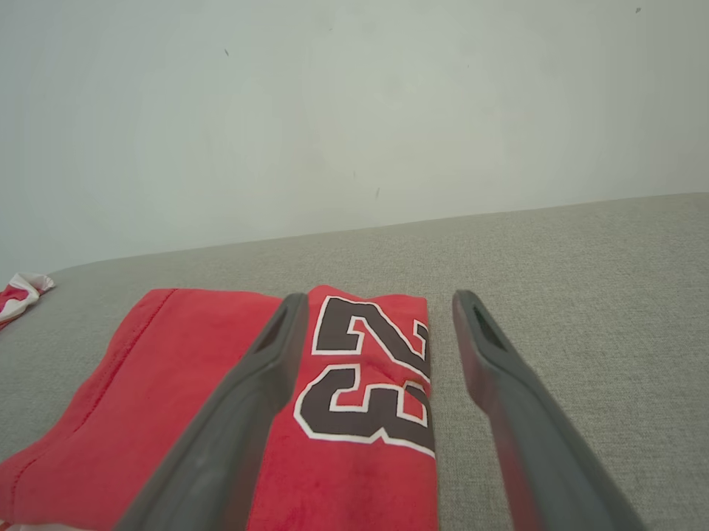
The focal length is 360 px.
viewer distance to the point at column 169, row 129 (cm):
66.7
range the point at column 169, row 129 to the point at column 122, row 394 (cm):
57.2
further back: the point at column 306, row 282 or the point at column 693, row 465:
point at column 306, row 282
spatial distance the point at column 382, row 504 to the point at column 515, row 194 (cm):
55.1
measured depth of the point at column 546, row 155 (cm):
54.6
the point at column 306, row 282 / the point at column 693, row 465 distance (cm):
30.7
